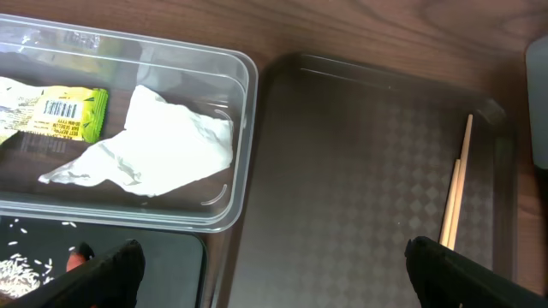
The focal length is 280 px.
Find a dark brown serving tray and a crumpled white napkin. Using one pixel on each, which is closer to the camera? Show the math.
Dark brown serving tray: pixel (360, 172), depth ≈ 30.2 cm
Crumpled white napkin: pixel (163, 145), depth ≈ 26.7 cm
Comparison: 26.7 < 30.2
Closer to the camera: crumpled white napkin
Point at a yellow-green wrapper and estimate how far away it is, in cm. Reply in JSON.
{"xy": [64, 115], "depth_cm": 25.5}
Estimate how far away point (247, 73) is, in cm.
20.2
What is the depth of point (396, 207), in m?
0.299
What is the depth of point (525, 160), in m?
0.329
